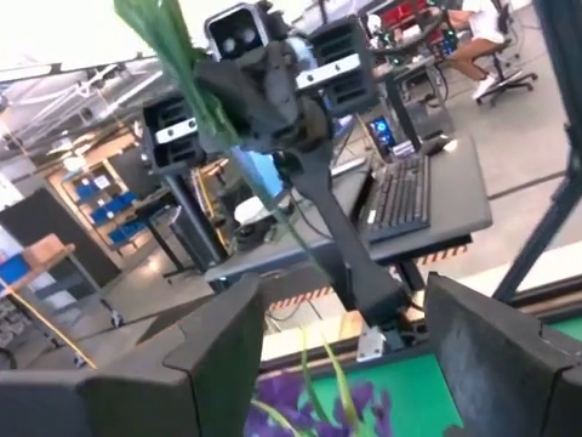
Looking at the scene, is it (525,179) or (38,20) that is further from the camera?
(38,20)

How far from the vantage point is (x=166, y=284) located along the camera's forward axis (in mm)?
4494

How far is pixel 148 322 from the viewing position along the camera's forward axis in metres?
3.815

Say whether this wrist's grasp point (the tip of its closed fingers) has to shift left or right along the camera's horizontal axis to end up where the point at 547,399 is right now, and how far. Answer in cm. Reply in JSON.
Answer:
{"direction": "right", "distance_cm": 2.3}

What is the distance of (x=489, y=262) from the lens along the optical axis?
7.051ft

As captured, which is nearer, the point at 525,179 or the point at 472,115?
the point at 525,179

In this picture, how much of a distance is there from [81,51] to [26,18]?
0.435m

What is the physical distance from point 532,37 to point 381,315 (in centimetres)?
541.6

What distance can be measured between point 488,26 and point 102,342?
521.4 centimetres

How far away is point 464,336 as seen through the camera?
0.081m

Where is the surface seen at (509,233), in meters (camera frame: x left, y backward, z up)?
(-1.309, -2.269, -0.090)

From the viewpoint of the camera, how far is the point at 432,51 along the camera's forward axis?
428.8cm

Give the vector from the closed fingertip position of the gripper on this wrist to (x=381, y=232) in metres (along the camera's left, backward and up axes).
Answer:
(-0.201, -0.822, -0.013)

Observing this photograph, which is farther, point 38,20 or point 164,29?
point 38,20

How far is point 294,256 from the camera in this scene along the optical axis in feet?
3.277

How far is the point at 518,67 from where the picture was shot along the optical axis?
4.584 m

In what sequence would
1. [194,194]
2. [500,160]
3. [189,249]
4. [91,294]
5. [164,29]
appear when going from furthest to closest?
[91,294] > [500,160] > [189,249] > [194,194] > [164,29]

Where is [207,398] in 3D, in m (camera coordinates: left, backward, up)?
(0.014, -0.065, -0.030)

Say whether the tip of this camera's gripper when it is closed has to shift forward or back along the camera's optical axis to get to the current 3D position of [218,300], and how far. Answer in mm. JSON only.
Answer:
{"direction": "back", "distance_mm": 21}

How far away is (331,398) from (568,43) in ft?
2.051

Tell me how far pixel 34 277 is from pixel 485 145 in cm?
419.0

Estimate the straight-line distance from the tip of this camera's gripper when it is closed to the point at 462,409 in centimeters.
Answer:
4.0

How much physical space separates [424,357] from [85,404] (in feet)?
2.295

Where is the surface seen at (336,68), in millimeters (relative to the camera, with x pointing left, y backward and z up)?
(-31, -265, 101)

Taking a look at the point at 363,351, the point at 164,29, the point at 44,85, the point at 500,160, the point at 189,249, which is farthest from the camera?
the point at 44,85

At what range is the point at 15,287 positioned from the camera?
3426 millimetres

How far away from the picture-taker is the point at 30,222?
4.403 m
